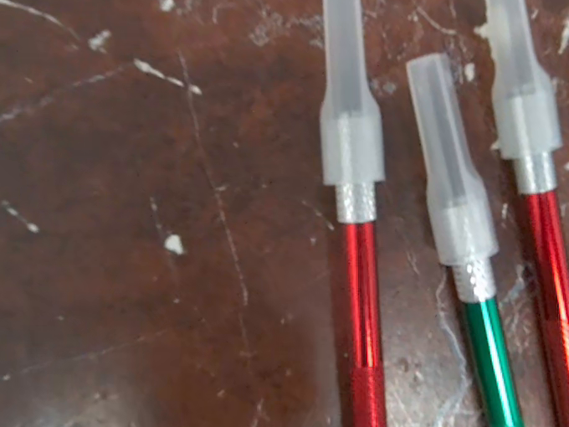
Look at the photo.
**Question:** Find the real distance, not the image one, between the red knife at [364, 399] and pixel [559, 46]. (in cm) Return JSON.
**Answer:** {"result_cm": 8.5}

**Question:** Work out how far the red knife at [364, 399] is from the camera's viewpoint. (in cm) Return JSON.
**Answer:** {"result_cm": 11.8}

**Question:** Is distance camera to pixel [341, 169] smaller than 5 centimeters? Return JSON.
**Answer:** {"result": false}

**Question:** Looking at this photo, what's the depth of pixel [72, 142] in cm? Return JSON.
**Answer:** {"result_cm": 11.6}

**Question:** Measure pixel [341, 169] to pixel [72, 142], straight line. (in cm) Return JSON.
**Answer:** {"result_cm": 5.3}

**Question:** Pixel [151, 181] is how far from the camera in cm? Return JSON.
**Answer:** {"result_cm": 11.7}

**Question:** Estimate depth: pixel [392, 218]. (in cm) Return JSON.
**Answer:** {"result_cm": 12.2}

